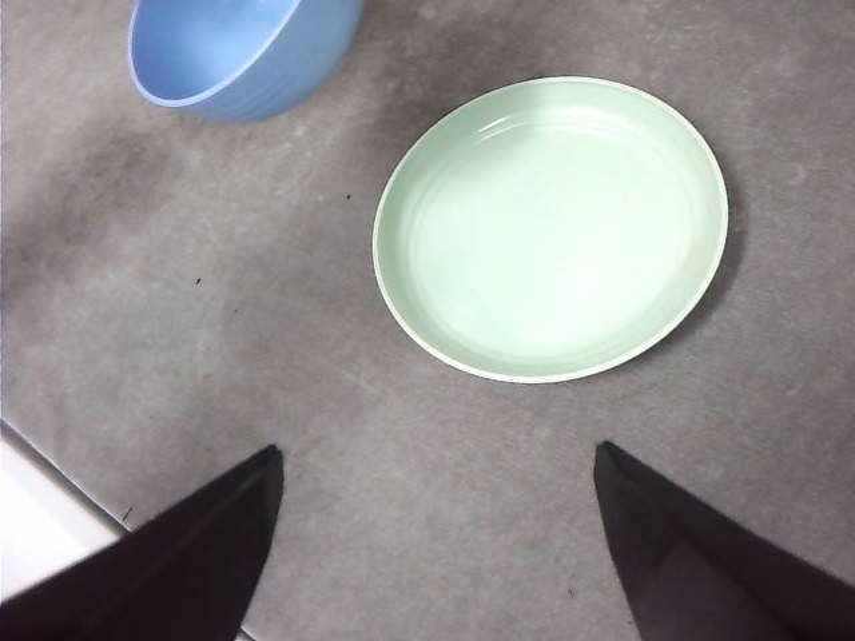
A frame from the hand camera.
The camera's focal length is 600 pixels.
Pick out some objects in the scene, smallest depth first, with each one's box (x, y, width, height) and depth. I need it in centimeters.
blue bowl: [128, 0, 234, 122]; 36.5 cm
light green plate: [373, 77, 354, 305]; 36.8 cm

